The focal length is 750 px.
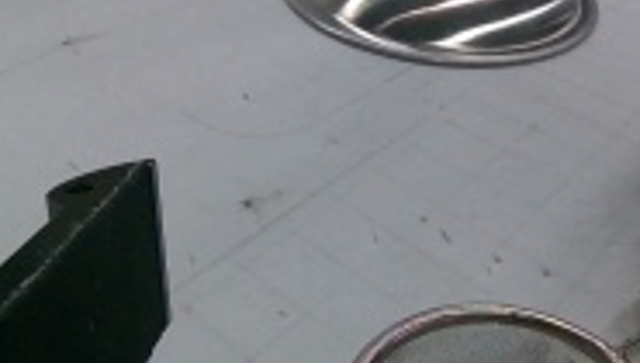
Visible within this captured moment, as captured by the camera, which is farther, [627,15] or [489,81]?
[627,15]

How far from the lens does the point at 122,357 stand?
8.7cm

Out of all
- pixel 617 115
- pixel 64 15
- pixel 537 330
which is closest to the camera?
pixel 537 330

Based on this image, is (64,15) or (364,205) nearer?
(364,205)

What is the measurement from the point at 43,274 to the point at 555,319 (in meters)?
0.144

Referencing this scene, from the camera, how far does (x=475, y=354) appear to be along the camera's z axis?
18.6 cm

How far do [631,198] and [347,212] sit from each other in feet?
0.307

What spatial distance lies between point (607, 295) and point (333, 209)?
0.270 feet

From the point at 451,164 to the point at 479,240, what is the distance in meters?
0.036

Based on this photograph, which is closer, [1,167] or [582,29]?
[1,167]

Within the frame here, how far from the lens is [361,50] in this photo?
0.304m

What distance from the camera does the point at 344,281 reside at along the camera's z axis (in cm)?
20.4

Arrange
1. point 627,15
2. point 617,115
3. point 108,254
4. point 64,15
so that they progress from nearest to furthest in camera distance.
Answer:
1. point 108,254
2. point 617,115
3. point 64,15
4. point 627,15

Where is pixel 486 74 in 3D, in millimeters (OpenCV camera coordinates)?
(67, -43, 294)

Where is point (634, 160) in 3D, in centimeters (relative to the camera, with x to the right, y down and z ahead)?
(11.1, -0.7, 25.4)

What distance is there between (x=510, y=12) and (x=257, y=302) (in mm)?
196

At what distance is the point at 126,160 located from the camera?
0.793 feet

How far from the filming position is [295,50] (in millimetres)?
301

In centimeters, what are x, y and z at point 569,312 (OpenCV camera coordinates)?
(6.7, 3.5, 19.8)

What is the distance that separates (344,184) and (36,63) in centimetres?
12.9

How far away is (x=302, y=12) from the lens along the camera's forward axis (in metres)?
0.323

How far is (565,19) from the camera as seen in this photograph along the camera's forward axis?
0.329m

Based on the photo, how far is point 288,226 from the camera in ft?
0.724
